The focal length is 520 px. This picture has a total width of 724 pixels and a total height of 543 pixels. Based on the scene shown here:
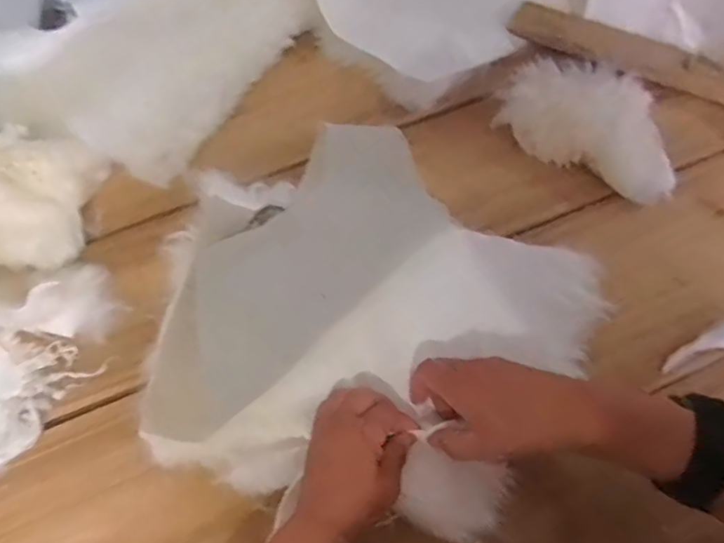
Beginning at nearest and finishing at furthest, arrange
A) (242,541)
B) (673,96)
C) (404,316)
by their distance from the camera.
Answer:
(242,541) → (404,316) → (673,96)

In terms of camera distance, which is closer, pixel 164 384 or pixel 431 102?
pixel 164 384

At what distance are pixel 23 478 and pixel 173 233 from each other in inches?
10.39

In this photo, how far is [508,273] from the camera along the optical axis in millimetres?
532

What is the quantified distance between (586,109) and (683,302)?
23.4 centimetres

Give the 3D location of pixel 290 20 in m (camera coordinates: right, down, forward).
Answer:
(-0.095, -0.317, 0.668)

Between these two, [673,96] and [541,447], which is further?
[673,96]

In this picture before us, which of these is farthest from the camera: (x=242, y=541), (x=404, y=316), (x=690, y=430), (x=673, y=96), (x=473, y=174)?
(x=673, y=96)

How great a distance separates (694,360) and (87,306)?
1.912 feet

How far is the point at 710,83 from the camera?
2.309ft

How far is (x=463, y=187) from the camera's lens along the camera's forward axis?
1.977 feet

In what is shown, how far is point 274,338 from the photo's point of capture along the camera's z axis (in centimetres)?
46.4

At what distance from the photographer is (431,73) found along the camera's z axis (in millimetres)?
639

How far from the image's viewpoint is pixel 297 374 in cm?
46.1

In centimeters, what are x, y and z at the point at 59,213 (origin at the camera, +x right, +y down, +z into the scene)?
(-30.7, -5.9, 48.8)

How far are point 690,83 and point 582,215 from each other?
0.901 ft

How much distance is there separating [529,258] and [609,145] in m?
0.185

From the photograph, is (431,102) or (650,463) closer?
(650,463)

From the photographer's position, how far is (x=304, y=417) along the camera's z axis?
17.99 inches

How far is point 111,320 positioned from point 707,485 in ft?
1.619

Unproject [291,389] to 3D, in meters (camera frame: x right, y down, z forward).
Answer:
(-0.065, 0.106, 0.457)

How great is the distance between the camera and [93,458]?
0.428 metres

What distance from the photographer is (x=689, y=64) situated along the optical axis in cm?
70.3
